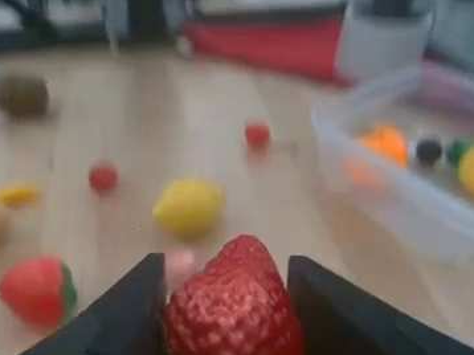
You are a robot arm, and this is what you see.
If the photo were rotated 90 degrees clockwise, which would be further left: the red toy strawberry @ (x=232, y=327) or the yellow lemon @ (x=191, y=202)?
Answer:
the red toy strawberry
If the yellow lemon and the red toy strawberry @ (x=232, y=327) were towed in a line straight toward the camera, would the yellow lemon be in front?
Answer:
no
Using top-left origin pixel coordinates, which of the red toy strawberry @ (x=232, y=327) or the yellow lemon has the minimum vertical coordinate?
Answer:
the yellow lemon
